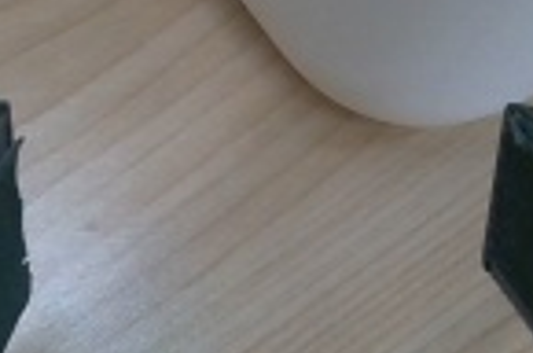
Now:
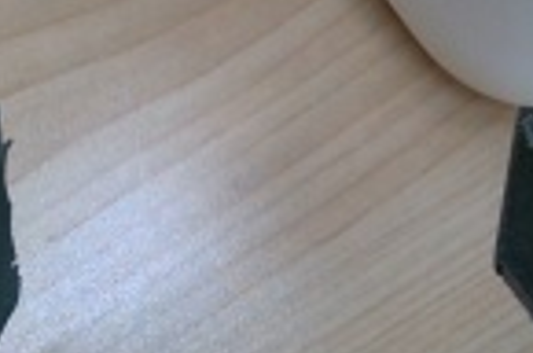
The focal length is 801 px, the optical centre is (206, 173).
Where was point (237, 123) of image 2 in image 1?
[94, 156]
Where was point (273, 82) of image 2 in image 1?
[135, 109]
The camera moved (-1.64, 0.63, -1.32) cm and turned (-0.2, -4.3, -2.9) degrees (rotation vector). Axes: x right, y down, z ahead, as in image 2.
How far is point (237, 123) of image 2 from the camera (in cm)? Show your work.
Match in image 1: (94, 156)
Lens distortion: small
Corrected for the turn = (94, 156) rotated by (0.2, 4.3, 2.9) degrees = (156, 149)
Parallax in x = 156 - 237 = -81 px
Pixels from centre = 156 - 206 = -50 px
Depth = (focal length * move right - pixels from centre * move ahead) / parallax = (801 * (-1.64) - (-50) * (-1.32)) / (-81) = (-1313.64 - 66) / (-81) = -1379.64 / (-81) = 17.0 cm
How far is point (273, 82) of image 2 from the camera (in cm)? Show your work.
Match in image 1: (135, 109)
Lens distortion: small
Corrected for the turn = (135, 109) rotated by (0.2, 4.3, 2.9) degrees = (199, 104)
Parallax in x = 199 - 273 = -74 px
Pixels from centre = 199 - 206 = -7 px
Depth = (focal length * move right - pixels from centre * move ahead) / parallax = (801 * (-1.64) - (-7) * (-1.32)) / (-74) = (-1313.64 - 9.24) / (-74) = -1322.88 / (-74) = 17.9 cm
